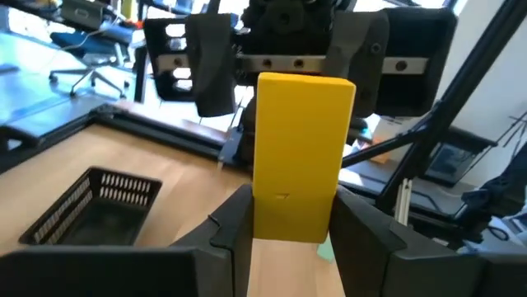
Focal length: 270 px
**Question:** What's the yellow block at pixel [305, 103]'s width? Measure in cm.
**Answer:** 3.0 centimeters

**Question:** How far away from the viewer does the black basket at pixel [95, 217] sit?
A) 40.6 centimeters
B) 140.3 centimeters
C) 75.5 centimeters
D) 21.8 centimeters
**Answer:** A) 40.6 centimeters

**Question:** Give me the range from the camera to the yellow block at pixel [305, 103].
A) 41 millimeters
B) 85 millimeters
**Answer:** B) 85 millimeters

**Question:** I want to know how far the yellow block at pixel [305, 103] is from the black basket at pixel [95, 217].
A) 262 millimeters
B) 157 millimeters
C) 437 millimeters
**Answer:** C) 437 millimeters

